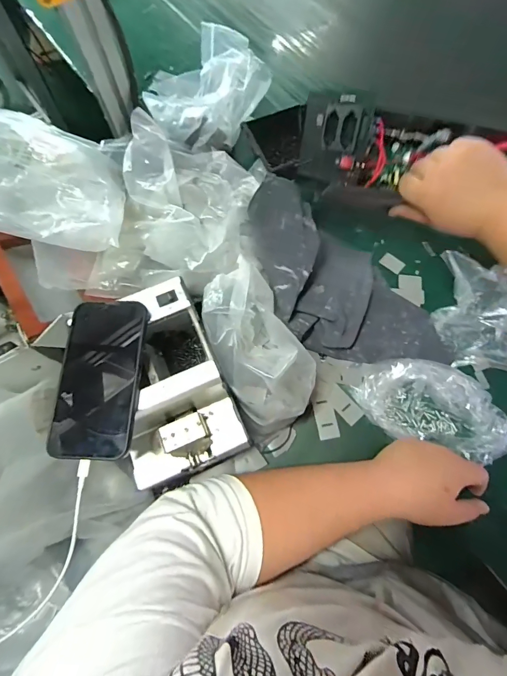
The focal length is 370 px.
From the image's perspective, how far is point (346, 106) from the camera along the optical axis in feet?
1.305

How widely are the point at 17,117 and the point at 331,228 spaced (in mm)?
439

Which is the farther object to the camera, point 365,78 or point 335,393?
point 365,78

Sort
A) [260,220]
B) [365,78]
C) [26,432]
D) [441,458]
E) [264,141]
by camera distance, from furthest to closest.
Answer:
[365,78] > [264,141] > [260,220] > [441,458] > [26,432]

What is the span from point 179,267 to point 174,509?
0.830 ft

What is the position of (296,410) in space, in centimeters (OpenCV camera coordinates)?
(5.0, 8.4, 42.5)

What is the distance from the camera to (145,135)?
0.466 metres

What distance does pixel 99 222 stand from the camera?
0.394 meters

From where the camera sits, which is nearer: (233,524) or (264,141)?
(233,524)

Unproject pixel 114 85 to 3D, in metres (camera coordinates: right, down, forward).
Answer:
(-0.180, -0.327, 0.478)

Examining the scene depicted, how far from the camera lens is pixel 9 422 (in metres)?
0.308

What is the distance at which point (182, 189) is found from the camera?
0.488 meters

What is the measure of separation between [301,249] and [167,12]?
731mm

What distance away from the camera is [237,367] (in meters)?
0.382

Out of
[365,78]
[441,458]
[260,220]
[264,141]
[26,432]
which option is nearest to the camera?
[26,432]

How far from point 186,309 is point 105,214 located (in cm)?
14.4

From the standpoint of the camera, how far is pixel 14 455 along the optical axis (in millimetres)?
320

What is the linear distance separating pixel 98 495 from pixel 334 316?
344mm

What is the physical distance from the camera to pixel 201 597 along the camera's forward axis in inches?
11.58

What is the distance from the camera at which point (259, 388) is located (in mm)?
405

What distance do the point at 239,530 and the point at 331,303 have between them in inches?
11.22

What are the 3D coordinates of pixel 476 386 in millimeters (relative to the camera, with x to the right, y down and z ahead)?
(278, 61, 461)

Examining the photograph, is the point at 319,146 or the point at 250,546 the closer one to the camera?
the point at 250,546
